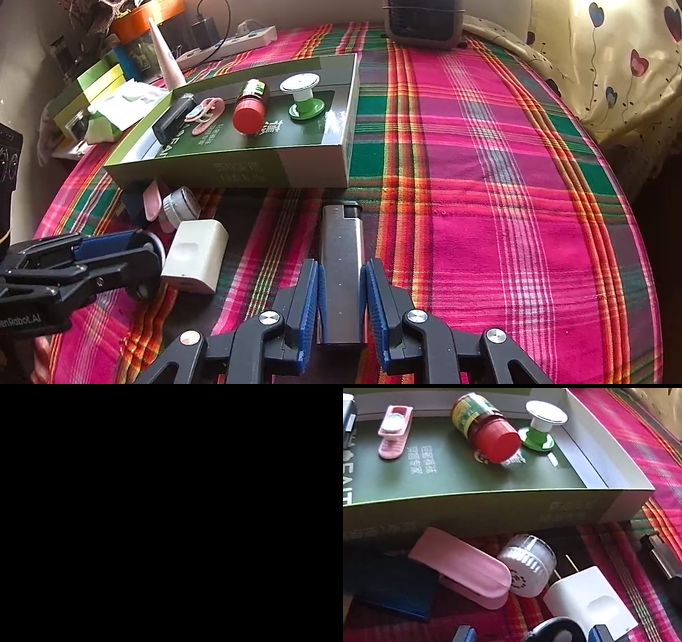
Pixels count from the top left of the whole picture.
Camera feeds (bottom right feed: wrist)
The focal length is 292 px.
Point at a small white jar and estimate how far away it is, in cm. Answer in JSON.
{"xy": [529, 562], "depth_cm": 12.9}
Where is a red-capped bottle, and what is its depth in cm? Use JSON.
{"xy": [487, 427], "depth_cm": 18.2}
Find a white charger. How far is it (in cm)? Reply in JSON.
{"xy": [591, 603], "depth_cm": 13.6}
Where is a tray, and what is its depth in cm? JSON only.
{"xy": [437, 515], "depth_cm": 12.9}
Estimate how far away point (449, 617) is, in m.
0.130
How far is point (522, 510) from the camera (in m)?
0.152
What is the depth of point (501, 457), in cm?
19.3
